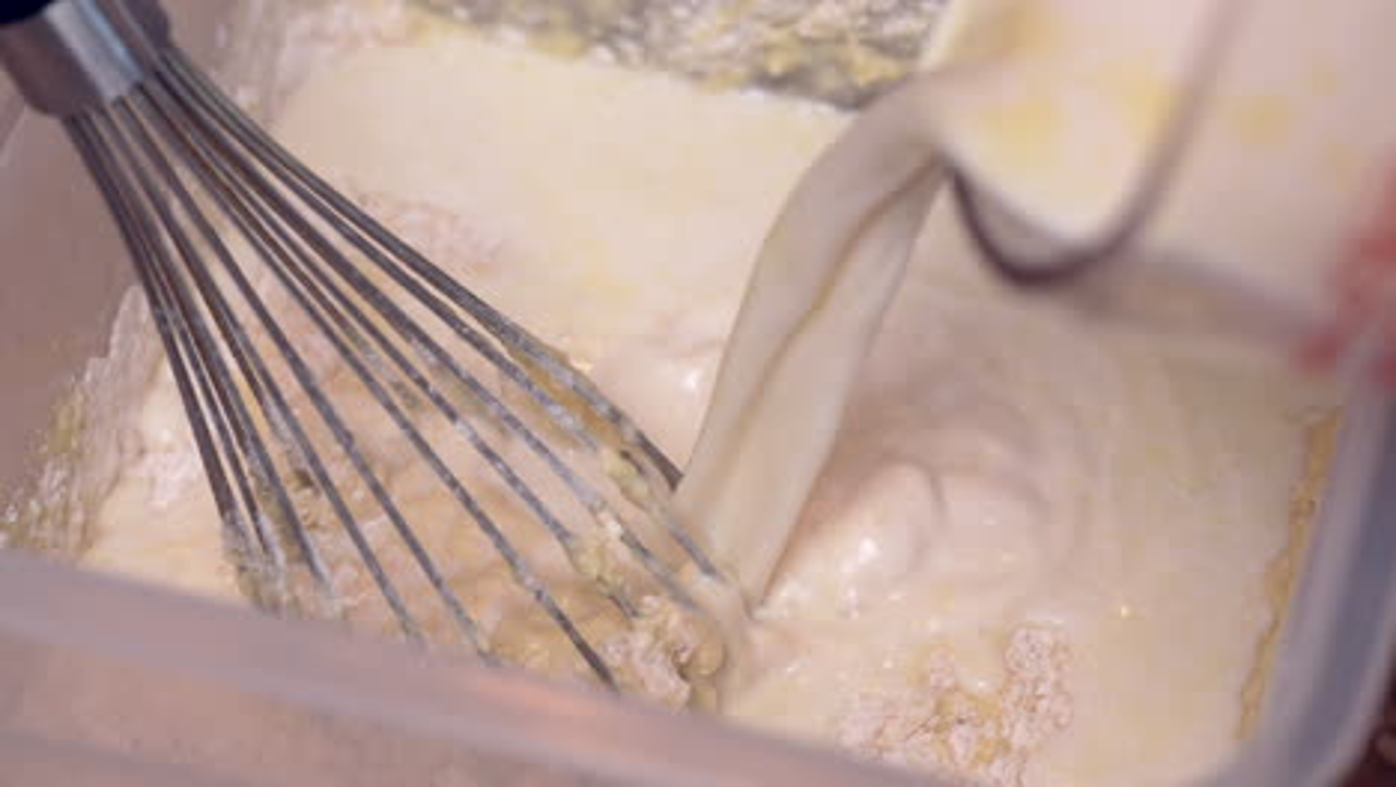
- Estimate depth: the wire loop of whisk.
[A] 41.5 centimeters
[B] 86.8 centimeters
- A
